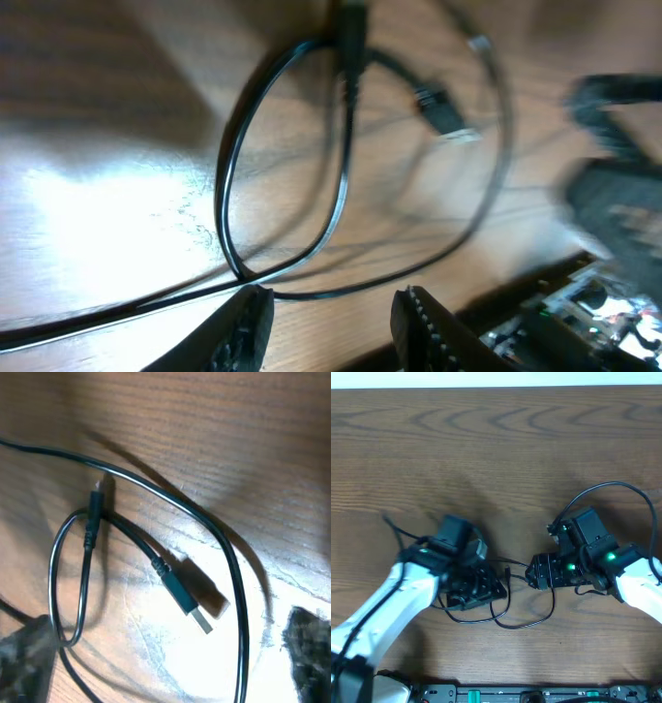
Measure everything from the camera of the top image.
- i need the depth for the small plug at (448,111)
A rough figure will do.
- 0.14 m.
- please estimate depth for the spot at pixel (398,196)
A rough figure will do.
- 0.17 m.
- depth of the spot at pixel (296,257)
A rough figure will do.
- 0.16 m.
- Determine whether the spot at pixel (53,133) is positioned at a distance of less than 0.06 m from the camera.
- No.
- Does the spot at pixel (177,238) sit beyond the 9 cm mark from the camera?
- Yes.
